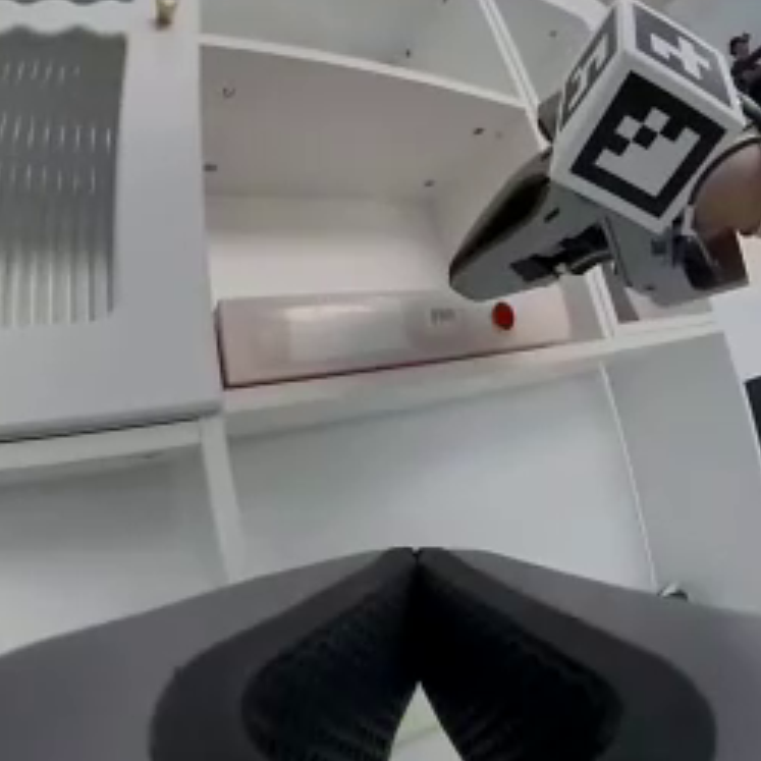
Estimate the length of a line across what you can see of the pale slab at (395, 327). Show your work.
Physical size ≈ 5.6 cm
Endpoints: (394, 290), (398, 367)
Size in pixels = sqrt((398 - 394)^2 + (367 - 290)^2) = 77 px
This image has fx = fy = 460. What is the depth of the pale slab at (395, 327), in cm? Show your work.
Distance from the camera = focal length * physical size / size in pixels = 460 * 5.6 / 77 = 33.5 cm
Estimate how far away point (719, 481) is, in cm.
61.8
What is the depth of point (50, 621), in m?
0.315
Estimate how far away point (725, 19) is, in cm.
401.6
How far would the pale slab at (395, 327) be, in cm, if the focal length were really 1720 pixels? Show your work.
Distance from the camera = focal length * physical size / size in pixels = 1720 * 5.6 / 77 = 125.1 cm
